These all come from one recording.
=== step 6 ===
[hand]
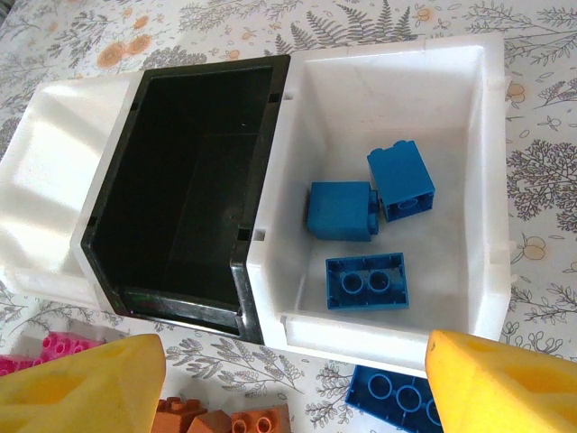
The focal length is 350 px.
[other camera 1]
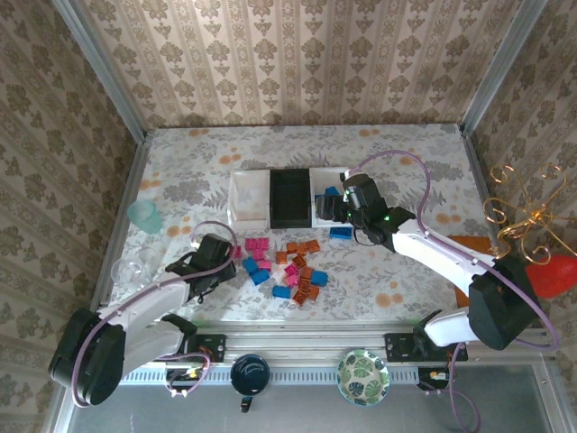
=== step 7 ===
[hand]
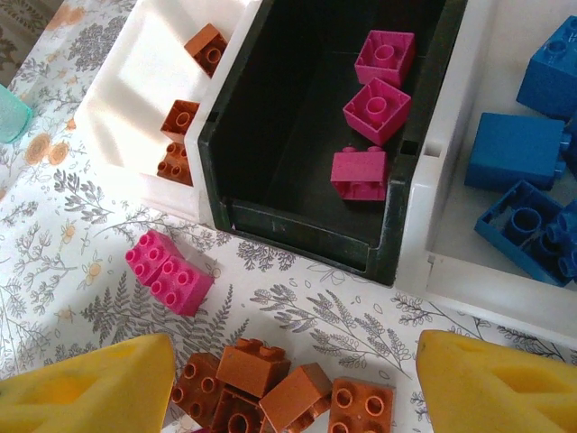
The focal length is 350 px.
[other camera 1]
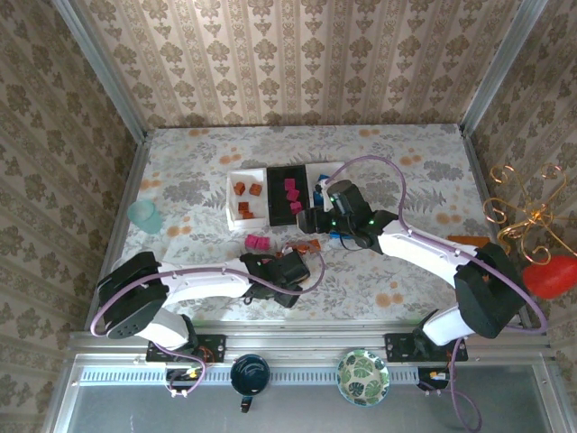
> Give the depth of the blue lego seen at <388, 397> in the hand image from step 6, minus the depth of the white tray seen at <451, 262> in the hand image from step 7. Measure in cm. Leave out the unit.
3.1
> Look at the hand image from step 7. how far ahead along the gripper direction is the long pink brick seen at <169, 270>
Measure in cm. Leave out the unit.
14.5
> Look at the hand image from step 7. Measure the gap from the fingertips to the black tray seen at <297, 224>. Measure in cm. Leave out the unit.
11.2
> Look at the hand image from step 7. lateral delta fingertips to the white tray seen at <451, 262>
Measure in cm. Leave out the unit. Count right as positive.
+7.4
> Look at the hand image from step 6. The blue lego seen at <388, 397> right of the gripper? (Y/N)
Y.
